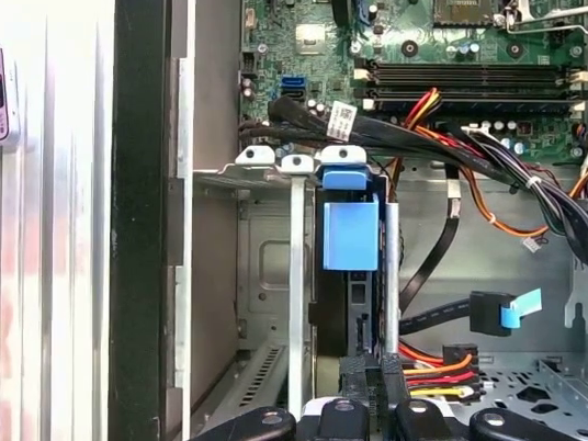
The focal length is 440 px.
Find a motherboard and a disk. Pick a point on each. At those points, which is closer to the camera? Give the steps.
Motherboard: pixel (456, 23), depth ≈ 30.8 cm
Disk: pixel (349, 232), depth ≈ 16.8 cm
Compare the depths: 16.8 < 30.8
Closer to the camera: disk
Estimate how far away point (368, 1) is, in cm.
31.0
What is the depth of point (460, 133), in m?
0.261
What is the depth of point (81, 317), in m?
0.327
